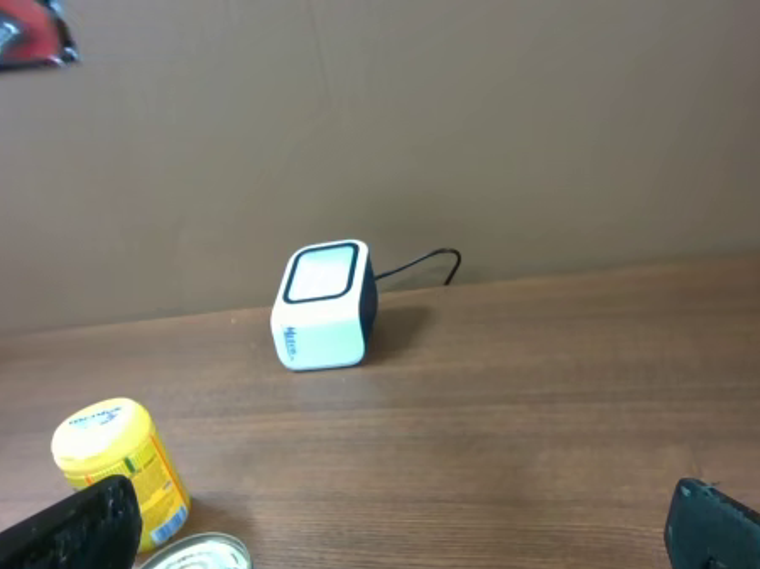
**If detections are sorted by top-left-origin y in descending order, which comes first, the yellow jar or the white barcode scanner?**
The yellow jar

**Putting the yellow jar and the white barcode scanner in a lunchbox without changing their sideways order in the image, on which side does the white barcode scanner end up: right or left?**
Right

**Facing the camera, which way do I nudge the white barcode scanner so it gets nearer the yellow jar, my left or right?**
Right

